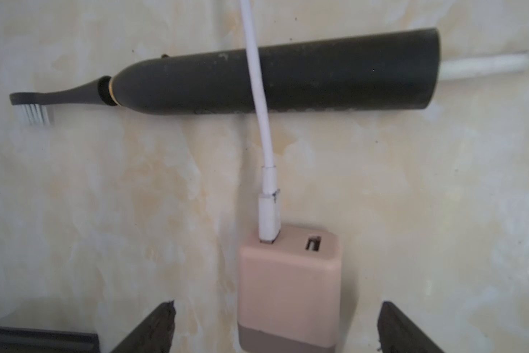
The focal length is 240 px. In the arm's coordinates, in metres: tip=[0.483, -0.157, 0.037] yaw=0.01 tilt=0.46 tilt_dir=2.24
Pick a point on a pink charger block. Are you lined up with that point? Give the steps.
Pink charger block: pixel (287, 298)
Spot straight below the gripper: (278, 316)
Offset right in the picture: about 0.004 m
Offset up in the picture: about 0.009 m
Picture right, in the arm's axes = (cos(yaw), sin(yaw)) = (cos(0.01), sin(0.01)) = (1.000, 0.010)
Picture up, in the arm's axes = (-sin(yaw), cos(yaw)) = (-0.010, 1.000)
Move = offset right * picture right + offset up * picture up = 0.004 * (1.000, 0.010) + 0.009 * (-0.010, 1.000) = (0.004, 0.009) m
New position = tip + move = (0.483, -0.157) + (0.004, 0.009) = (0.487, -0.148) m
Distance to move = sqrt(0.004^2 + 0.009^2) = 0.010 m
Lined up (within 0.02 m)? 0.010 < 0.02, so yes
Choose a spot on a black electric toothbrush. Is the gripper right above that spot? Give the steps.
Black electric toothbrush: pixel (271, 81)
Spot straight below the gripper: (278, 316)
Offset right in the picture: about -0.003 m
Offset up in the picture: about 0.084 m
Picture right, in the arm's axes = (cos(yaw), sin(yaw)) = (cos(0.01), sin(0.01)) = (1.000, 0.010)
Picture up, in the arm's axes = (-sin(yaw), cos(yaw)) = (-0.010, 1.000)
Move = offset right * picture right + offset up * picture up = -0.003 * (1.000, 0.010) + 0.084 * (-0.010, 1.000) = (-0.004, 0.084) m
New position = tip + move = (0.483, -0.157) + (-0.004, 0.084) = (0.479, -0.073) m
Distance to move = sqrt((-0.004)^2 + 0.084^2) = 0.084 m
Lined up (within 0.02 m)? 0.084 >= 0.02, so no
